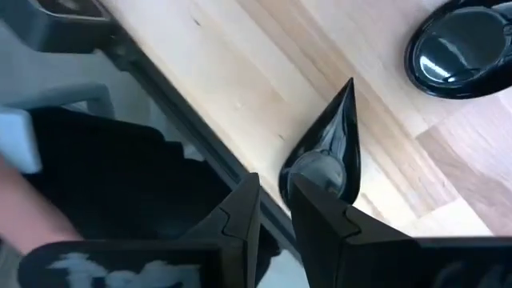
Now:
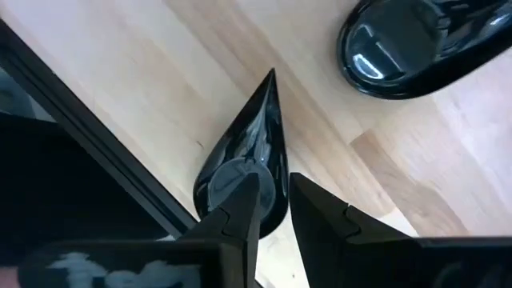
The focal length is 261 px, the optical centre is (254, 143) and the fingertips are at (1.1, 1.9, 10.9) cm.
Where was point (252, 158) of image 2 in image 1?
[328, 150]
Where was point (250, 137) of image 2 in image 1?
[328, 133]
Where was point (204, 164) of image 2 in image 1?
[287, 154]
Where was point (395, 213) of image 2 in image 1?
[459, 202]
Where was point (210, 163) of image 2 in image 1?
[293, 154]
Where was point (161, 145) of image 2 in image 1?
[250, 139]
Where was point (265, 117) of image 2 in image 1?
[342, 118]
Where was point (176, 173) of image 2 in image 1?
[261, 161]
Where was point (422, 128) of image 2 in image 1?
[487, 124]
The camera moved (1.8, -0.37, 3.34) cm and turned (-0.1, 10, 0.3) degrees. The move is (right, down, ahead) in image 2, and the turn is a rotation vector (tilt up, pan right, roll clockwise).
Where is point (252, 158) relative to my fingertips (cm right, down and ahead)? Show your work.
Match in image 1: (328, 150)
Lens distortion: small
With the camera's turn undone = (328, 150) rotated by (0.1, -10, -0.3) degrees = (281, 149)
Parallax in x = 281 − 252 = 29 px
Pixels from centre = 281 − 254 = 27 px
Depth = (focal length × move right − pixels from centre × move ahead) / parallax = (261 × 1.8 − 27 × 3.34) / 29 = (469.8 − 90.18) / 29 = 379.62 / 29 = 13.1 cm
Right of the camera = (x − centre x) × depth / focal length = (252 − 254) × 13.1 / 261 = -0.1 cm
Down from the camera = (y − centre y) × depth / focal length = (158 − 143) × 13.1 / 261 = 0.8 cm
Offset = (right, down, depth) − fingertips = (-0.1, 0.8, 13.1) − (1.1, 1.9, 10.9) = (-1.2, -1.1, 2.2) cm
Is that point where the fingertips would close? no
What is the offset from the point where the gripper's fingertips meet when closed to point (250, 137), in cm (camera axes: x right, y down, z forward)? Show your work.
Match in image 1: (328, 133)
Lens distortion: small
With the camera's turn undone = (328, 133) rotated by (0.1, -10, -0.3) degrees = (281, 133)
Parallax in x = 281 − 250 = 31 px
Pixels from centre = 281 − 254 = 27 px
Depth = (focal length × move right − pixels from centre × move ahead) / parallax = (261 × 1.8 − 27 × 3.34) / 31 = (469.8 − 90.18) / 31 = 379.62 / 31 = 12.2 cm
Right of the camera = (x − centre x) × depth / focal length = (250 − 254) × 12.2 / 261 = -0.2 cm
Down from the camera = (y − centre y) × depth / focal length = (137 − 143) × 12.2 / 261 = -0.3 cm
Offset = (right, down, depth) − fingertips = (-0.2, -0.3, 12.2) − (1.1, 1.9, 10.9) = (-1.3, -2.2, 1.3) cm
Is that point where the fingertips would close? no
